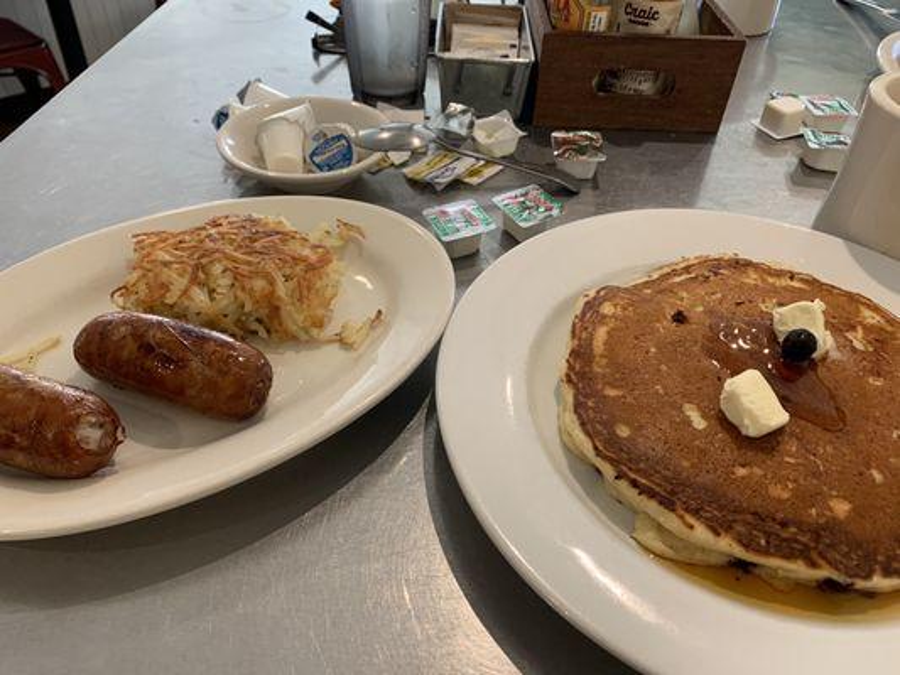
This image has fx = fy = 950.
What's the range from the camera to the white ceramic bowl located at (296, 183)? I need it in cm. Round it.

63 cm

Relative to the pat of butter located at (752, 404), how far back does pixel (335, 336) sit? I need it in cm. Round it.

10 cm

Please verify whether the lens is less than 27 cm from the browned sausage link located at (176, 363). (yes/no)

no

Report the depth value at the white plastic container located at (286, 139). I need it in cm. Round it.

65 cm

Where along the depth axis is pixel (129, 356), counting from the camera? I need it in cm. Round it.

48 cm

